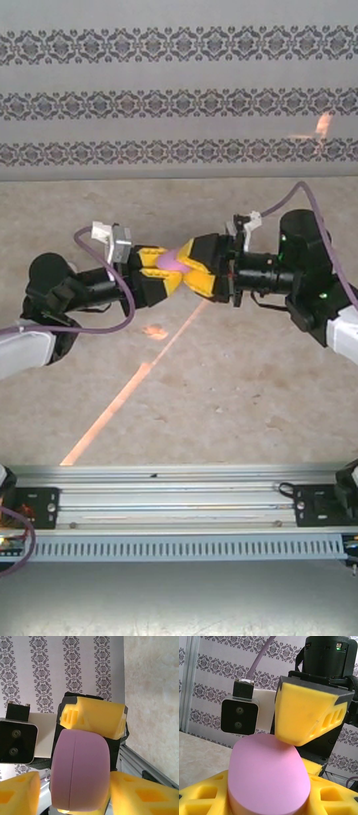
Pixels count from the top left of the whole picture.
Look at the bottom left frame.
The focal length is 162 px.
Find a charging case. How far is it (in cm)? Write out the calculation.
Position in the image: (80, 774)
Endpoints: (51, 768), (109, 773)
Size in pixels = sqrt((109 - 51)^2 + (773 - 768)^2) = 58 px
Real size: about 3.0 cm
Depth = focal length * real size / size in pixels = 162 * 3.0 / 58 = 8.4 cm
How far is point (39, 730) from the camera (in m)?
0.18
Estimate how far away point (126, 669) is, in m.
0.64
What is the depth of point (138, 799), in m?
0.06
